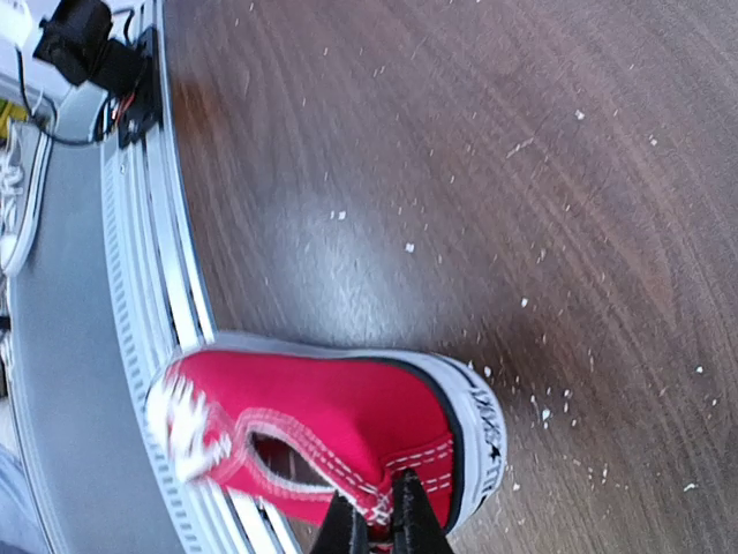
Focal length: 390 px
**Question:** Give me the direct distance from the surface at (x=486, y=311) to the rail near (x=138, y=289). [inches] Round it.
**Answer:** 12 in

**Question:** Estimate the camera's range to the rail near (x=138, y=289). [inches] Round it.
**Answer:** 12 in

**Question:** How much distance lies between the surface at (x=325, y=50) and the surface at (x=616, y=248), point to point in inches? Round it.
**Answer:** 10 in

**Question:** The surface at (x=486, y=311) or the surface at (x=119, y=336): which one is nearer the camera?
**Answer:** the surface at (x=486, y=311)

